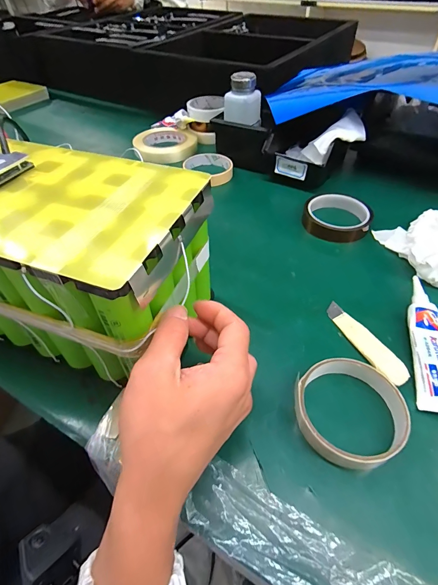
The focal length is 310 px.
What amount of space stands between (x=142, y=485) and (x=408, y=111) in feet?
2.431

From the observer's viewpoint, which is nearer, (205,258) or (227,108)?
(205,258)

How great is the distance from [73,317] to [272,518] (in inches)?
7.62

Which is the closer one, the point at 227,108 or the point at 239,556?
the point at 239,556

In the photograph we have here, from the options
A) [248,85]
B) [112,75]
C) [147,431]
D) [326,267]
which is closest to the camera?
[147,431]

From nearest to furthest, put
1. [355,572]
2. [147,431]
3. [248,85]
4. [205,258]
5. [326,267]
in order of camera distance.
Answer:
[147,431]
[355,572]
[205,258]
[326,267]
[248,85]

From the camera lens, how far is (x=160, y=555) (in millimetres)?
166

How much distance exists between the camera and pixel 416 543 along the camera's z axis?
7.87 inches

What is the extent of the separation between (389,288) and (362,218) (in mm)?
124

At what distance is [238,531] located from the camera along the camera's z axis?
210mm

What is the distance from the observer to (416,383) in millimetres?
274

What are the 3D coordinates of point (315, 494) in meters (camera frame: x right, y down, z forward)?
(0.069, 0.145, 0.224)

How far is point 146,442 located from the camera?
0.165m

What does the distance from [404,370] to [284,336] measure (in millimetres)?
109

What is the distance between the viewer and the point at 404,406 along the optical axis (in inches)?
9.67

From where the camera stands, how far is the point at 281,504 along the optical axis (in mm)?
220

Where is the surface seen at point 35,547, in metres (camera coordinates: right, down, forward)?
(-0.116, 0.160, 0.197)

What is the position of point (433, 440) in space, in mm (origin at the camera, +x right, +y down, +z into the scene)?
(169, 116, 246)

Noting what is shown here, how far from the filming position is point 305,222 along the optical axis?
44.4 centimetres

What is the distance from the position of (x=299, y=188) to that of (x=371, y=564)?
0.480 meters

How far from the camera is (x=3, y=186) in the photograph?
24.1 cm

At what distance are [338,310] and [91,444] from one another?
266 mm

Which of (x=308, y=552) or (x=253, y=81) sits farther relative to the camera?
(x=253, y=81)
